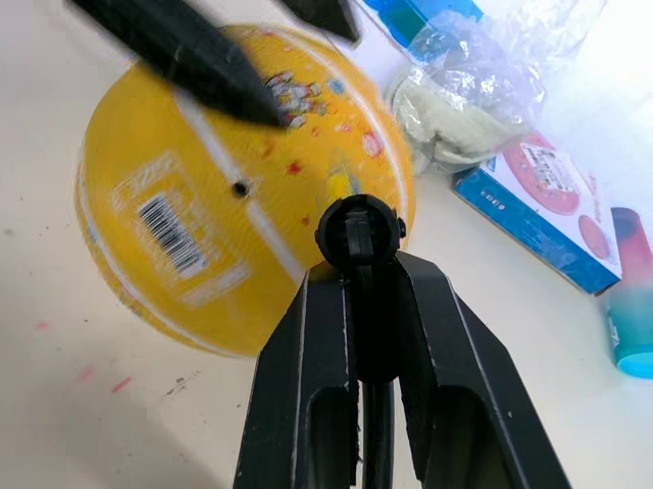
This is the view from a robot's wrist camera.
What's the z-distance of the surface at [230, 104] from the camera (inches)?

The surface at [230, 104] sits 5.2 in from the camera.

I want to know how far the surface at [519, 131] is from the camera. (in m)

The surface at [519, 131] sits 0.381 m from the camera.

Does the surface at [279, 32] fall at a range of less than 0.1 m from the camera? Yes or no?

no

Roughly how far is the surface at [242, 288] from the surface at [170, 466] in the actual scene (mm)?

The surface at [170, 466] lies at a distance from the surface at [242, 288] of about 132 mm.

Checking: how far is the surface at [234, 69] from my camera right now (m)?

In this image, the depth of the surface at [234, 69] is roughly 0.123 m.

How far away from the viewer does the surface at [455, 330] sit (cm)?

The surface at [455, 330] lies at roughly 6.8 cm from the camera.

